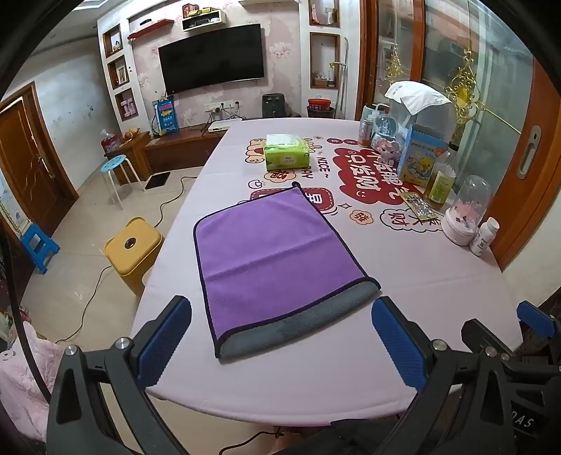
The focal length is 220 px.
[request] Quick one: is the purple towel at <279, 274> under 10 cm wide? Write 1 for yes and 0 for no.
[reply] 0
